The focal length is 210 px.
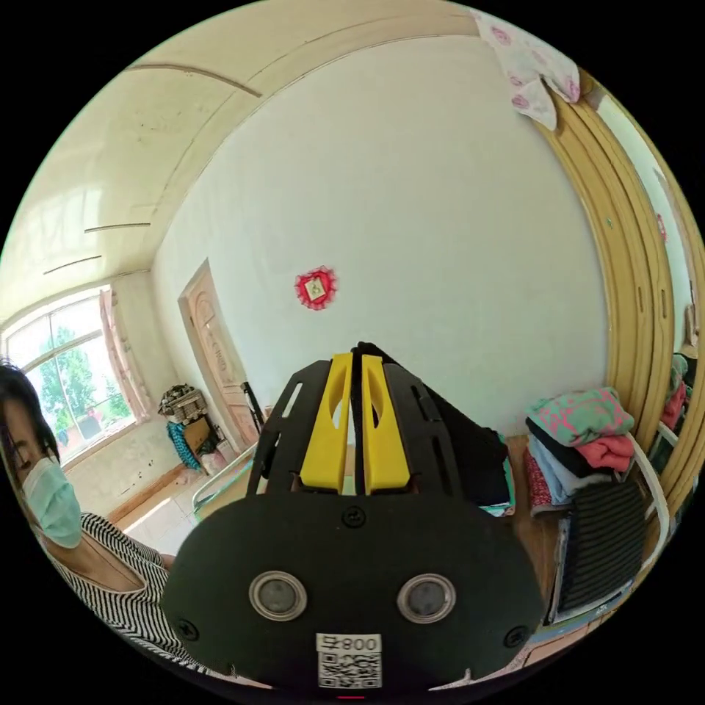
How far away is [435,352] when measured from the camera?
0.995 metres

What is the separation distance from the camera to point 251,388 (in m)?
1.835

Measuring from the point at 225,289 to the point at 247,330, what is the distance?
46.0 centimetres

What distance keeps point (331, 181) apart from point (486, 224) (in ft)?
2.758

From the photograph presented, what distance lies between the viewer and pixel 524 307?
740 millimetres

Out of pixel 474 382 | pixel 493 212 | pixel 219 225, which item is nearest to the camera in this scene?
pixel 493 212

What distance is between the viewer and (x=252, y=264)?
1318 millimetres

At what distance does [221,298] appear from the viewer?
1.630 metres

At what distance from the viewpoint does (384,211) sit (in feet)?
2.825

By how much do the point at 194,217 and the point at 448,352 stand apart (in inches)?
106.42

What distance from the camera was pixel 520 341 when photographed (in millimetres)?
792

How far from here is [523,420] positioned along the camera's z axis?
873mm

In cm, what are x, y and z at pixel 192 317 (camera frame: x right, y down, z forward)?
(-221.1, -55.5, 223.3)

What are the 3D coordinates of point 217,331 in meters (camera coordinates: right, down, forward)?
(-1.552, -0.303, 1.975)

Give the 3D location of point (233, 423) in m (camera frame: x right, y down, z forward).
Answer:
(-1.740, 0.910, 2.540)

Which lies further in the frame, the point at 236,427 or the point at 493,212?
the point at 236,427

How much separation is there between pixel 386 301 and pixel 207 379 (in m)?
2.631

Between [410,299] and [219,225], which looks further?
[219,225]

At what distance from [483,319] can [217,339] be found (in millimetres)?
2481

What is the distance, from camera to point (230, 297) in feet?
5.098

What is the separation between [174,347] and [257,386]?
7.836 ft

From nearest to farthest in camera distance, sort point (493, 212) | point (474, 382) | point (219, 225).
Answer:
point (493, 212)
point (474, 382)
point (219, 225)

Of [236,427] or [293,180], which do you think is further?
[236,427]
